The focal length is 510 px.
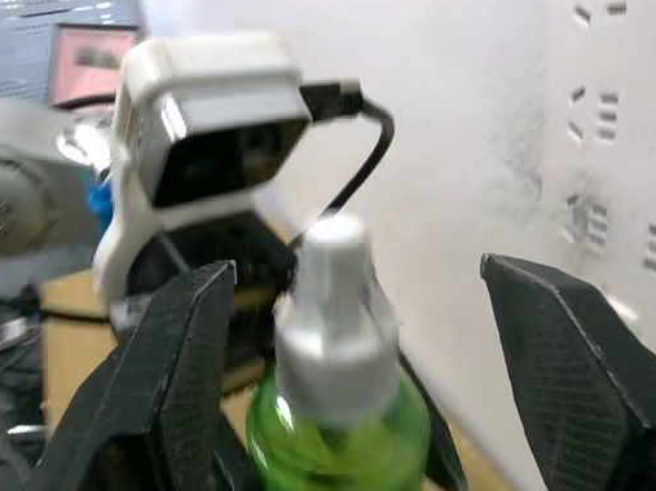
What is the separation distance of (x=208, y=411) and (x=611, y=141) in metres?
0.192

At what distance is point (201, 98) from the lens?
116 mm

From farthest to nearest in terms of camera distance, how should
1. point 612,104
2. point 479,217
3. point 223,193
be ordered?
point 479,217
point 612,104
point 223,193

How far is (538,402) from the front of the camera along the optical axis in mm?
80

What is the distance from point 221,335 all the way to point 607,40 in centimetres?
18.3

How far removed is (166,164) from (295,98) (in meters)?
0.037

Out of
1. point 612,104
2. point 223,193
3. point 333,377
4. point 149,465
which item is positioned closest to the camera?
point 149,465

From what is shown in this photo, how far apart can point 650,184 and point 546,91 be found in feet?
0.208

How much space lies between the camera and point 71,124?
218mm

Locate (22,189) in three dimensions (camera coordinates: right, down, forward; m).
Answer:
(-0.124, -0.023, 0.201)

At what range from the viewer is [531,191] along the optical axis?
0.261 metres

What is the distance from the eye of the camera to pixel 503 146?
269mm

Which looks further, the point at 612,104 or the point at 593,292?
the point at 612,104

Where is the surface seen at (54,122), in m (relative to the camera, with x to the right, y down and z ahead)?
(-0.121, -0.054, 0.217)

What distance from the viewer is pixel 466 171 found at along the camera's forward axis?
0.304m

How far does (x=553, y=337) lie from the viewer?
76 mm

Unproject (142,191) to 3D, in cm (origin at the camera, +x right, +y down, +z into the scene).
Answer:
(-5.4, -1.6, 14.5)

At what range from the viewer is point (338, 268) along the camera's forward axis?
9.8 cm

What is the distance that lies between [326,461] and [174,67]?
0.313ft

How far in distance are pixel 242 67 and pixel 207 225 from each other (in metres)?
0.056

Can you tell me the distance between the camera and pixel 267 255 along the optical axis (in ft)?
0.517

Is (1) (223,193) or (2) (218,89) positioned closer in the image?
(2) (218,89)

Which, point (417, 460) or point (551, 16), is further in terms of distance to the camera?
point (551, 16)
